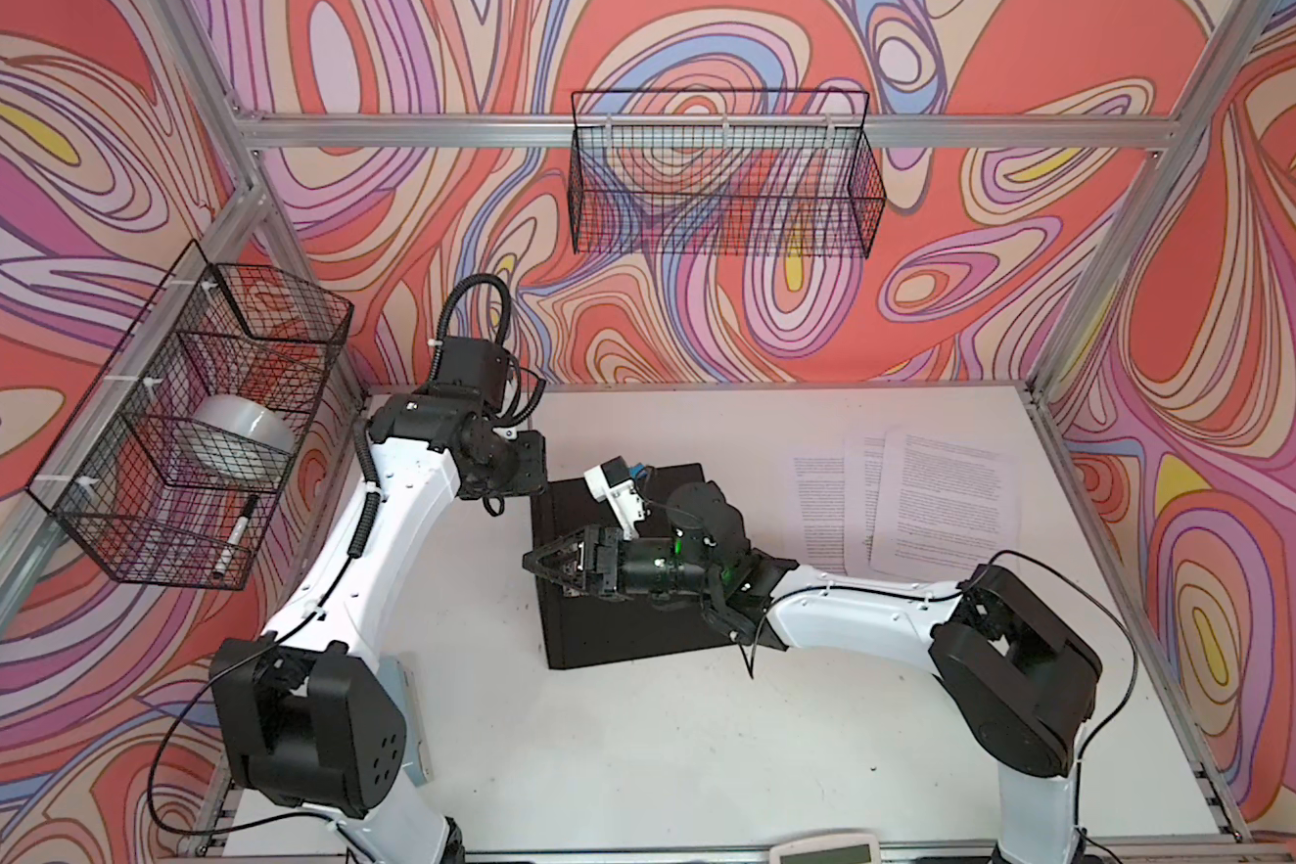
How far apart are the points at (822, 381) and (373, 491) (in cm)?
92.2
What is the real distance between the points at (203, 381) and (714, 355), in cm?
74.8
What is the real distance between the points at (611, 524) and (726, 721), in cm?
31.7
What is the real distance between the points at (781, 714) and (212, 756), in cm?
69.6
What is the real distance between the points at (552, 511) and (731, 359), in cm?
41.5
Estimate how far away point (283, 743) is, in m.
0.462
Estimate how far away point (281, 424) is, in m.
0.760
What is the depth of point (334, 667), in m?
0.433
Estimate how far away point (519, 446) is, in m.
0.758
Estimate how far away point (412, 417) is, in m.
0.578
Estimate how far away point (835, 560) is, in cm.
103.2
